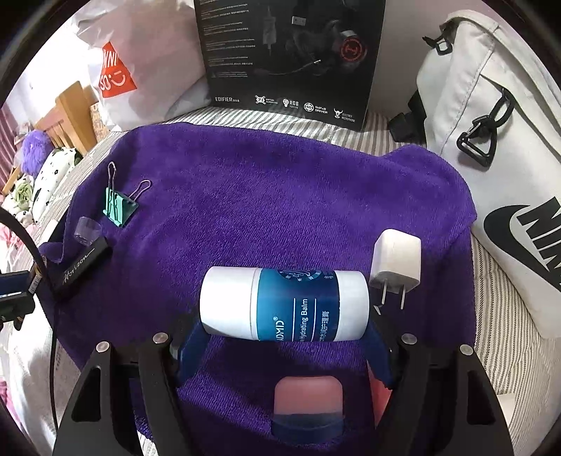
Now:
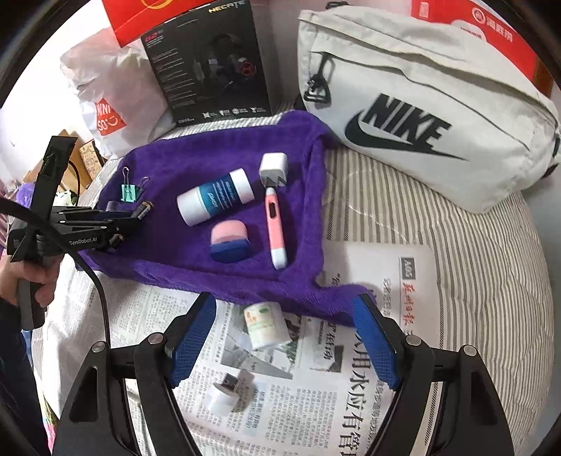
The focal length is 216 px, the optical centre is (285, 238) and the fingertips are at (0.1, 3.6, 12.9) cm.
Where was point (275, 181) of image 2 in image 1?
[393, 287]
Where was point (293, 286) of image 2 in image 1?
out of view
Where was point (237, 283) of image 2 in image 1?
out of view
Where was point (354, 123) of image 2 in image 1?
[505, 215]
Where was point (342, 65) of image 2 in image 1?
[521, 123]
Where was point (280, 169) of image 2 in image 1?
[415, 277]
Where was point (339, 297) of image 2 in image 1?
out of view
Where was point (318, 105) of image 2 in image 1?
[467, 160]
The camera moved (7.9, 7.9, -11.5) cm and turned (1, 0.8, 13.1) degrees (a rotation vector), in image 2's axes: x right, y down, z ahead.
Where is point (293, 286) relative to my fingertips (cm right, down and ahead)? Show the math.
Match in image 1: out of view, so can't triangulate
Estimated depth ≈ 14.0 cm
Right of the camera = (x - centre x) × depth / focal length = (293 - 285) × 14.0 / 216 = 0.5 cm
Down from the camera = (y - centre y) × depth / focal length = (286 - 238) × 14.0 / 216 = 3.1 cm
From the fingertips = (right, down, depth) - fingertips = (0.5, 3.1, 14.0) - (0.1, 3.6, 12.9) = (0.4, -0.5, 1.1) cm
Between the fingers? maybe
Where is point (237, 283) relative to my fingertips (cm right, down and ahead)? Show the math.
Match in image 1: out of view, so can't triangulate
Estimated depth ≈ 14.8 cm
Right of the camera ≈ -3.4 cm
Down from the camera ≈ 3.2 cm
From the fingertips = (right, down, depth) - fingertips = (-3.4, 3.2, 14.8) - (0.1, 3.6, 12.9) = (-3.5, -0.4, 1.9) cm
Between the fingers? no
